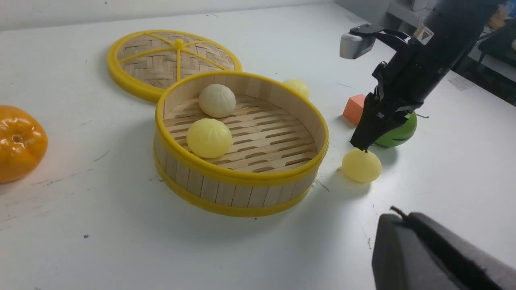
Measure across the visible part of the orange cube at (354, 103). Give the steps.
Real size ≈ 4.8 cm
Opposite edges: (349, 121), (358, 94)
Size in the image = sqrt((358 - 349)^2 + (121 - 94)^2) = 28 px
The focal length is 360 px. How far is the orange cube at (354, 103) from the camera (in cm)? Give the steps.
Depth = focal length * real size / size in the image = 360 * 4.8 / 28 = 61.7 cm
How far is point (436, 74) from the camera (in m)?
0.387
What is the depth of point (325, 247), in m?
0.426
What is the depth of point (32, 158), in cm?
38.7
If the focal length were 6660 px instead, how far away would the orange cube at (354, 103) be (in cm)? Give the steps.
Depth = focal length * real size / size in the image = 6660 * 4.8 / 28 = 1141.7 cm
